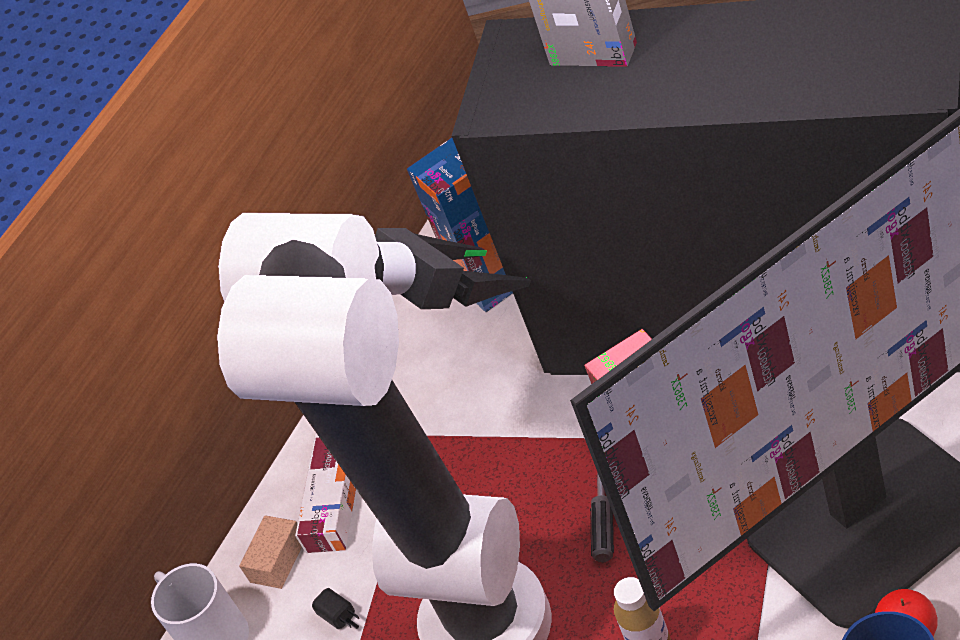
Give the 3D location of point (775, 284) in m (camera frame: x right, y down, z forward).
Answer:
(0.252, -0.030, 1.534)

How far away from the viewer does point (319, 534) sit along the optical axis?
2.00 meters

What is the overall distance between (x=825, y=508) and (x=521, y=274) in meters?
0.41

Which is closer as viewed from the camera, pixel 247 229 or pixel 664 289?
pixel 247 229

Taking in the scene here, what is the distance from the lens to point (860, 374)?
168.4 cm

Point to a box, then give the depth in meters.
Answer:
(271,552), 1.995 meters

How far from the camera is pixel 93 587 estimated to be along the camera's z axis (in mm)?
2048

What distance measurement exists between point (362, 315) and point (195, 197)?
67.7 cm

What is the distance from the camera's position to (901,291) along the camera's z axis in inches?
64.93

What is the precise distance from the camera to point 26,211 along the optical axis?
6.116 feet

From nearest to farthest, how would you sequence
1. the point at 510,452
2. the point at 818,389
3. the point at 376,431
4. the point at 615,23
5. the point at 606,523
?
1. the point at 376,431
2. the point at 818,389
3. the point at 615,23
4. the point at 606,523
5. the point at 510,452

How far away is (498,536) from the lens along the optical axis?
69.04 inches

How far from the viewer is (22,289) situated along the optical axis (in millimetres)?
1861

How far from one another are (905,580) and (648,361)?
465 millimetres

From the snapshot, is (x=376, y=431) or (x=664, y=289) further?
(x=664, y=289)

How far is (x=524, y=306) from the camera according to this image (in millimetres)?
2012

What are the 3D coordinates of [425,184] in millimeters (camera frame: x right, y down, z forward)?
(-62, -155, 2063)

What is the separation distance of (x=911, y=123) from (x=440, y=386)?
69.2 centimetres

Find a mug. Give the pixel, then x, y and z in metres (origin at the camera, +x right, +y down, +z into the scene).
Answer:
[190, 599], at (-0.318, 0.307, 1.979)
